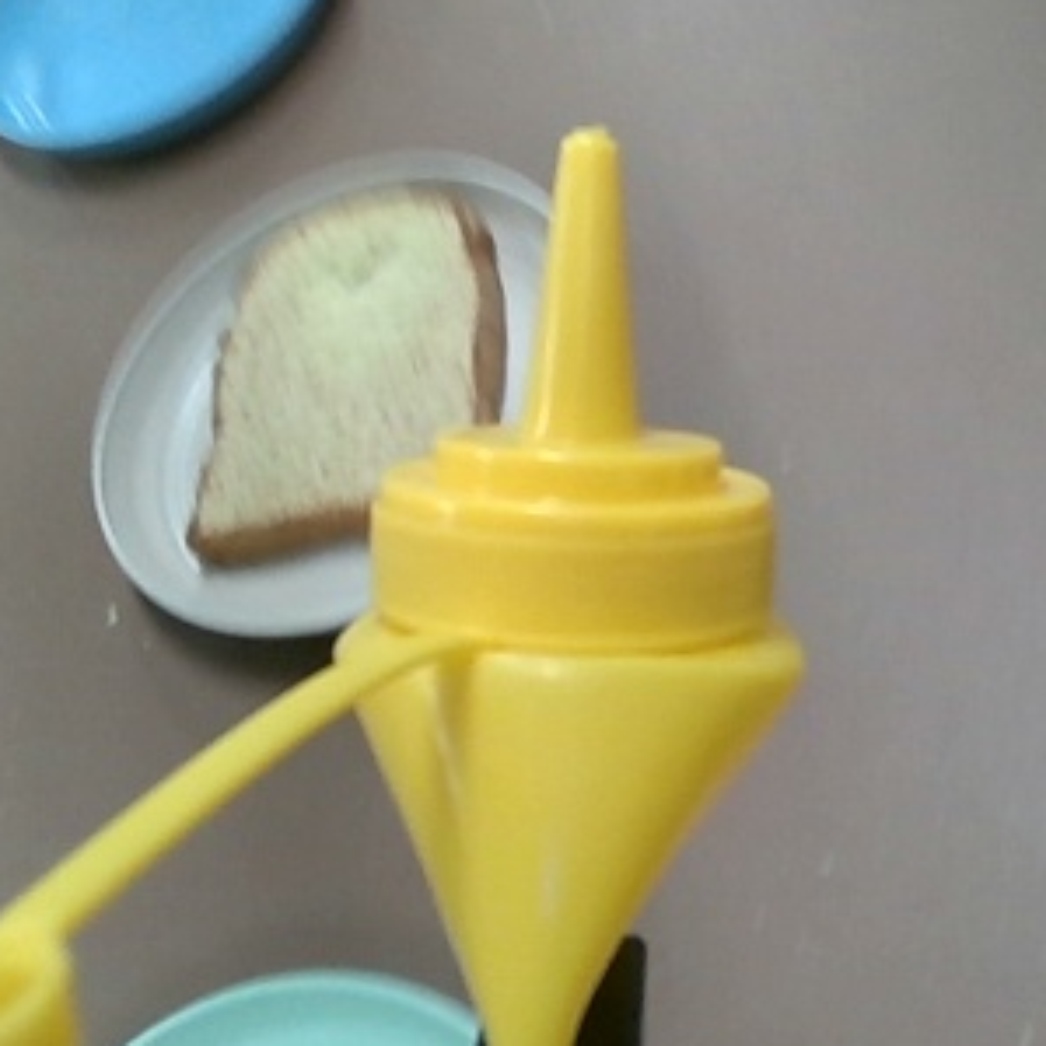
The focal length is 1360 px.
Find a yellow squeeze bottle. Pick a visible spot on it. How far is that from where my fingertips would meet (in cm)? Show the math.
Where the fingertips would meet: at (580, 1023), depth ≈ 16.4 cm
Yellow squeeze bottle: at (585, 550), depth ≈ 11.6 cm
Forward = object depth - fingertip depth = 11.6 - 16.4 = -4.8 cm
Right of the fingertips ≈ 0.4 cm
Down from the fingertips ≈ -5.8 cm
Straight-line distance = √(forward² + right² + down²) = √((-4.8)² + 0.4² + (-5.8)²) = 7.5 cm
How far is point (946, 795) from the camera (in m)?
0.378
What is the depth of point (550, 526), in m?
0.116
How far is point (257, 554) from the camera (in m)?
0.477
